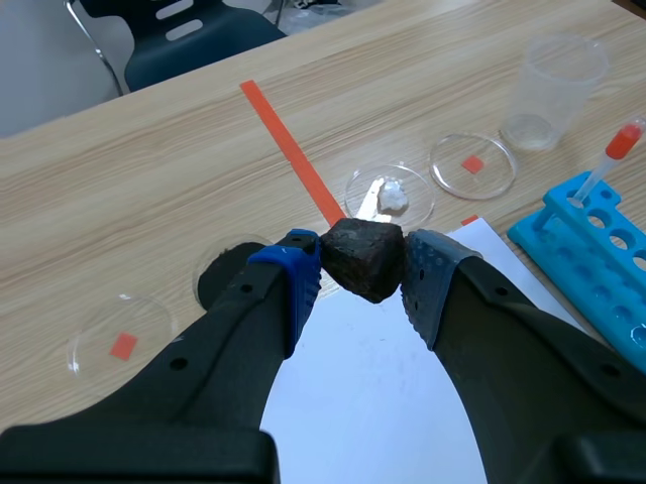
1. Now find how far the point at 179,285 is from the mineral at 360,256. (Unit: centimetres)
around 29.2 centimetres
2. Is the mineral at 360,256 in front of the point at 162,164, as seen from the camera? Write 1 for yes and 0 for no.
1
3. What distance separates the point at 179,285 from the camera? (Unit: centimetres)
around 37.7 centimetres
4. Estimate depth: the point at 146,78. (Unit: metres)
around 1.006 metres
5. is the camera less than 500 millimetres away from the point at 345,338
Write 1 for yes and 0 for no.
1
